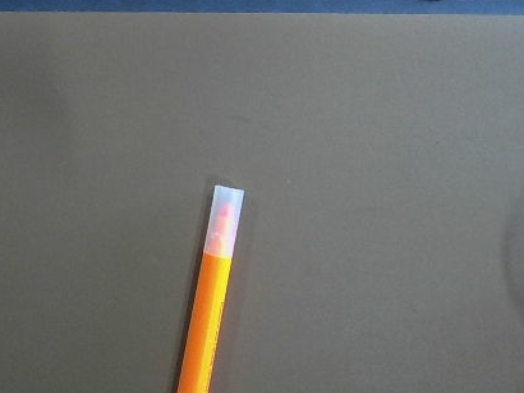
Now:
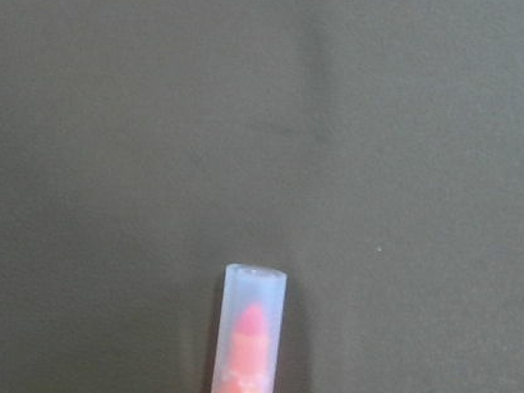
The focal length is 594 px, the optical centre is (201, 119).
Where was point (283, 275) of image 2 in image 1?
[242, 191]
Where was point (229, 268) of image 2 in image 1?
[216, 186]
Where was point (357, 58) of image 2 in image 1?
[284, 87]
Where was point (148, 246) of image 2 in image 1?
[176, 174]
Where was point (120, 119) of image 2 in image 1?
[166, 110]
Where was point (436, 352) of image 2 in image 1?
[313, 233]
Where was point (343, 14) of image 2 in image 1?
[279, 65]
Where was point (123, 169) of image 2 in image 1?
[166, 135]
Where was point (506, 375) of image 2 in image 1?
[346, 245]
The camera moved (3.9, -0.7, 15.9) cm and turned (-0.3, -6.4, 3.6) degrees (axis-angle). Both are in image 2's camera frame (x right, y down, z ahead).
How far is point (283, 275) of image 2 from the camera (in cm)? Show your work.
In image 1: (242, 191)
Lens distortion: small
Corrected for the turn = (242, 191) rotated by (0.3, 6.4, -3.6) degrees = (314, 184)
Disparity in y = 184 − 275 = -91 px
Pixels from centre = 184 − 119 = 65 px
Depth = (focal length × move down − pixels from centre × move ahead) ÷ disparity = (594 × (-0.7) − 65 × 15.9) ÷ (-91) = (-415.8 − 1033.5) ÷ (-91) = -1449.3 ÷ (-91) = 15.9 cm
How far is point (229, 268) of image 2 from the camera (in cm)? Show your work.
In image 1: (216, 186)
Lens distortion: small
Corrected for the turn = (216, 186) rotated by (0.3, 6.4, -3.6) degrees = (287, 180)
Disparity in y = 180 − 268 = -88 px
Pixels from centre = 180 − 119 = 61 px
Depth = (focal length × move down − pixels from centre × move ahead) ÷ disparity = (594 × (-0.7) − 61 × 15.9) ÷ (-88) = (-415.8 − 969.9) ÷ (-88) = -1385.7 ÷ (-88) = 15.7 cm
